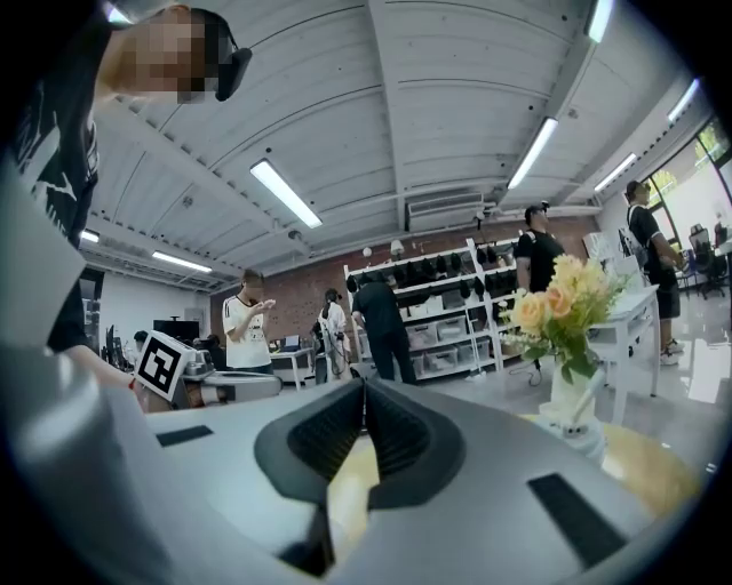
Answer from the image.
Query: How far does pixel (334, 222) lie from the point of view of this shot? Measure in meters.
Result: Somewhere near 2.931 m.
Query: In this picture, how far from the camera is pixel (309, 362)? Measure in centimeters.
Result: Roughly 316.7 cm from the viewpoint.
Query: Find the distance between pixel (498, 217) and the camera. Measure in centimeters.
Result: Its depth is about 277.1 cm.
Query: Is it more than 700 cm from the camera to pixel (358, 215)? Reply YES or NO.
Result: NO.
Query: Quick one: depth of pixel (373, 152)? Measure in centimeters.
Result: Around 168.6 cm.
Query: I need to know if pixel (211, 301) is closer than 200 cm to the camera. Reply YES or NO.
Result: NO.
